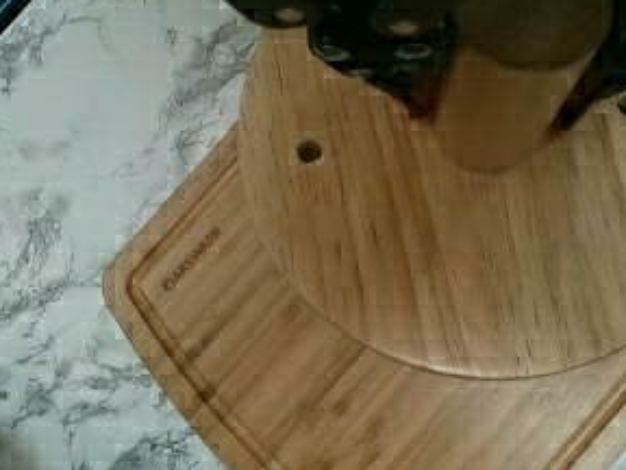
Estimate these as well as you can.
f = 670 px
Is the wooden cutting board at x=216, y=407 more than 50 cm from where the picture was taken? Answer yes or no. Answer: no
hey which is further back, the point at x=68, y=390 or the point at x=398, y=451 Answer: the point at x=68, y=390
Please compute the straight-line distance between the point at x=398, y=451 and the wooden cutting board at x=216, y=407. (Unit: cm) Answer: roughly 11.0 cm
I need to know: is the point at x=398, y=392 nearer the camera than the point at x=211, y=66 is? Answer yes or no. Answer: yes
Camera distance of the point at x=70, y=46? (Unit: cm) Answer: roughly 49.7 cm
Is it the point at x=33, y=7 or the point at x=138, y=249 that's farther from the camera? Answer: the point at x=33, y=7
